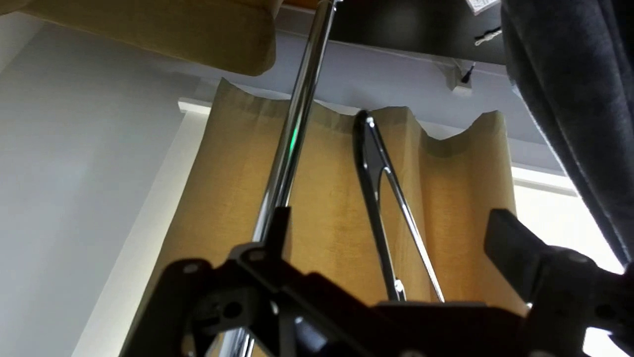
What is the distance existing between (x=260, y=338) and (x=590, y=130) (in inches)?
10.14

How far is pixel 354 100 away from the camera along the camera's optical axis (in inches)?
52.97

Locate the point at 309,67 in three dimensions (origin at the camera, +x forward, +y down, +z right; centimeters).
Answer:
(43.4, -13.3, -1.2)

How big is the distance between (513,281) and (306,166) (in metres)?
0.941

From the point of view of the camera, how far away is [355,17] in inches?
46.24

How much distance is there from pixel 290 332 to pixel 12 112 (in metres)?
1.560

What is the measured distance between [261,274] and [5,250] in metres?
1.242

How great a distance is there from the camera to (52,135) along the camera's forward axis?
1.198 m

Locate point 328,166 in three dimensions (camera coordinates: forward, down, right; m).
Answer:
(1.083, -0.037, 0.027)

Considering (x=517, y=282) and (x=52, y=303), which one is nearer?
(x=517, y=282)

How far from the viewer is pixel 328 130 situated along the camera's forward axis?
1.140 m

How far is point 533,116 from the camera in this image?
0.321 meters

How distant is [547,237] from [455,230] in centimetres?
34.6

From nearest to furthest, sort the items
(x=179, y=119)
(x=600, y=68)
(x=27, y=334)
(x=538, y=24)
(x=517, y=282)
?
(x=517, y=282) < (x=600, y=68) < (x=538, y=24) < (x=27, y=334) < (x=179, y=119)

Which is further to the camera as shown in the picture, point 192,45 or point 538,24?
point 192,45

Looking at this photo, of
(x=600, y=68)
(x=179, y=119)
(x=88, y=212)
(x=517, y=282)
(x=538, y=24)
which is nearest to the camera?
(x=517, y=282)

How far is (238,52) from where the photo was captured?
1062mm

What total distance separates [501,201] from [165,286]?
3.308 feet

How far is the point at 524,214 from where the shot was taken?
1166 millimetres

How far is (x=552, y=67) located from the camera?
0.915 ft

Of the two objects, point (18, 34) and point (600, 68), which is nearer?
point (600, 68)

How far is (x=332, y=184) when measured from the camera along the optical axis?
106.1cm

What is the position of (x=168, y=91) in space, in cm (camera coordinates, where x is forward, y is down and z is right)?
(130.8, -31.4, -54.3)
